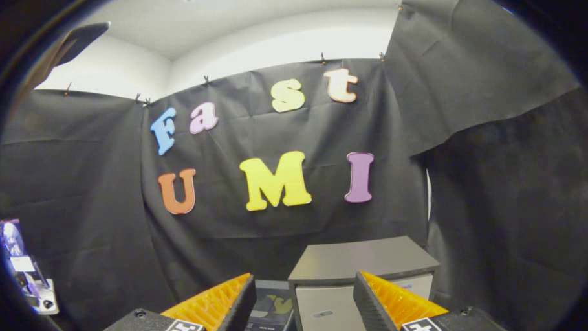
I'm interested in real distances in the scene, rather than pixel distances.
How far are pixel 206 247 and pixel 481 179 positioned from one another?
1.405 metres

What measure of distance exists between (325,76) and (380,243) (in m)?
1.056

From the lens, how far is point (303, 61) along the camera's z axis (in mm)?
1202

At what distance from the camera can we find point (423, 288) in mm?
337

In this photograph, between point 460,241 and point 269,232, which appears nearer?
point 460,241

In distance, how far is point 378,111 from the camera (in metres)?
1.022

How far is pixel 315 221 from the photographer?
3.278 feet

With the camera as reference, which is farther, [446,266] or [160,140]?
[160,140]

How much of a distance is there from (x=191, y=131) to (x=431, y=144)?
1.330 m

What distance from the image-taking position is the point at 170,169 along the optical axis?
1.212 m

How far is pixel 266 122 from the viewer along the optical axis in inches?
44.65

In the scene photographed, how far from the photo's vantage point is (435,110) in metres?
0.640

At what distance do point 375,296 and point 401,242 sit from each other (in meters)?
0.649

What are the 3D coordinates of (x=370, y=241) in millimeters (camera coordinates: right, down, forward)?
(287, 319, 696)

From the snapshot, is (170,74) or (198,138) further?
(170,74)

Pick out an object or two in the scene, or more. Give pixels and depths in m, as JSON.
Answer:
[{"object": "pale cabinet", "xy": [351, 321], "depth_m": 0.372}]

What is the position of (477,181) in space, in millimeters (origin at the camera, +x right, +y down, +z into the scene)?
(631, 29, 509)

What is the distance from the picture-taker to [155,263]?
3.248ft
